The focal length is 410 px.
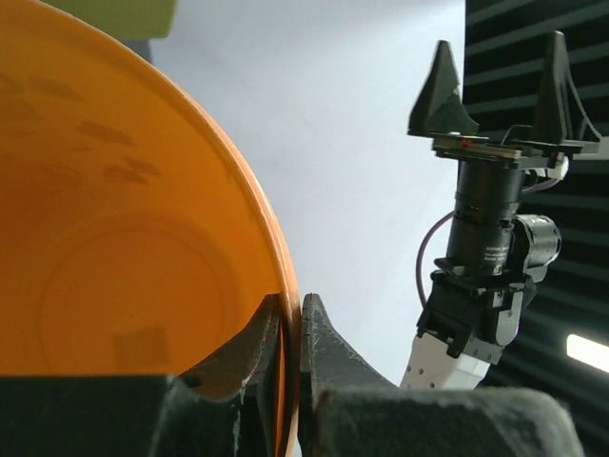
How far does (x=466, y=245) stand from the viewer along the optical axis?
15.15 inches

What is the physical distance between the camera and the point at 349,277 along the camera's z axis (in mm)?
763

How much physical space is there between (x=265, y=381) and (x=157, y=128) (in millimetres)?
119

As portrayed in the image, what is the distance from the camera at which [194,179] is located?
0.173m

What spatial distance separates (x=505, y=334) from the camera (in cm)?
38.1

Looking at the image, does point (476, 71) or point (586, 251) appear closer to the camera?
point (586, 251)

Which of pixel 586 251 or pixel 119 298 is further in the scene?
pixel 586 251

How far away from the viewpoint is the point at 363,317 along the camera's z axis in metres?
0.789

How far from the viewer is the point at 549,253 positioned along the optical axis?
1.372 ft

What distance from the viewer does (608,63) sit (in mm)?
1598

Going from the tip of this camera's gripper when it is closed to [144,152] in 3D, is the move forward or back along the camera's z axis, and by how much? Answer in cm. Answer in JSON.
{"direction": "forward", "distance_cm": 2.3}

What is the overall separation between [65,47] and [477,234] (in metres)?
0.347

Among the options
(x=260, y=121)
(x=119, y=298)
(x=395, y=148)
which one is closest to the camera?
(x=119, y=298)

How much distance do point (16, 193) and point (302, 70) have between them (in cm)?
55.4

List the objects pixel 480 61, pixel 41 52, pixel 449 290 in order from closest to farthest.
pixel 41 52
pixel 449 290
pixel 480 61

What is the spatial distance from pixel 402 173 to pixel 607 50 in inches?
56.22

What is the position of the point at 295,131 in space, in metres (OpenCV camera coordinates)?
(-0.014, -0.158, 0.676)

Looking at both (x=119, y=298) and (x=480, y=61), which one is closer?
(x=119, y=298)

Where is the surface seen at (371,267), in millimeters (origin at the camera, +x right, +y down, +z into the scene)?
(129, 74, 784)

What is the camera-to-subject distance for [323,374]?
0.077 m

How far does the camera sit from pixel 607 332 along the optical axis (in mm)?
1646

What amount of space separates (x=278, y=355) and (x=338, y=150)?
0.642m

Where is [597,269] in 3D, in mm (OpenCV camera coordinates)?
(1214, 172, 1642)

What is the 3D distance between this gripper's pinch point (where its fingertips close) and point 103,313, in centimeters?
10.0

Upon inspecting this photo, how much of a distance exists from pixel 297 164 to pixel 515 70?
178.3 cm

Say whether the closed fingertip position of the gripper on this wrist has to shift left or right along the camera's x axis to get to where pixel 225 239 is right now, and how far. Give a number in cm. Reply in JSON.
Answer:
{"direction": "left", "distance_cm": 3.3}

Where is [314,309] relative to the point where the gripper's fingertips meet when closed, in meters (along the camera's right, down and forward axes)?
(0.005, -0.002, -0.028)
